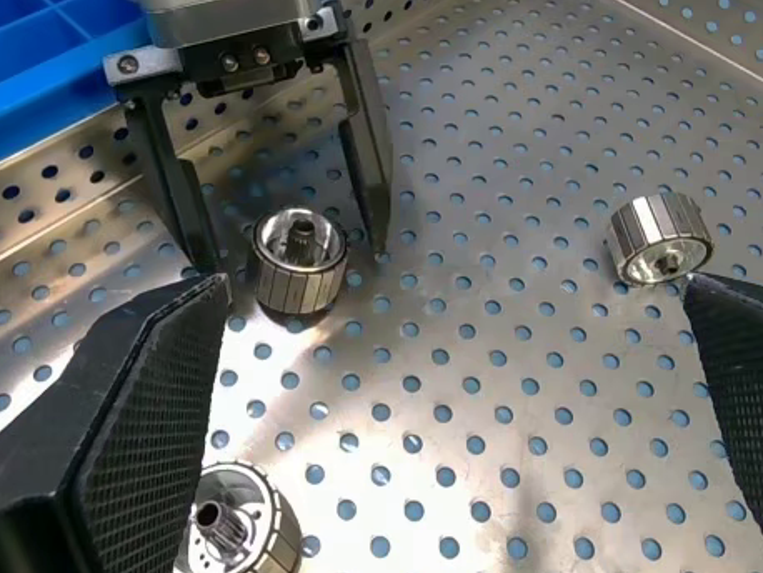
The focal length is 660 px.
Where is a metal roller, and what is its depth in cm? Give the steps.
Pixel: (658, 239)
Edge pixels: (612, 254), (702, 222)
Span in the image = √((702 - 612)² + (254 - 222)²) = 96 px
Physical span ≈ 3.3 cm
Distance = focal length · physical span / span in the image = 660 · 3.3 / 96 = 22.7 cm
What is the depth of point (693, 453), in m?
0.218
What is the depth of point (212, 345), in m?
0.094
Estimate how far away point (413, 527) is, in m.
0.201
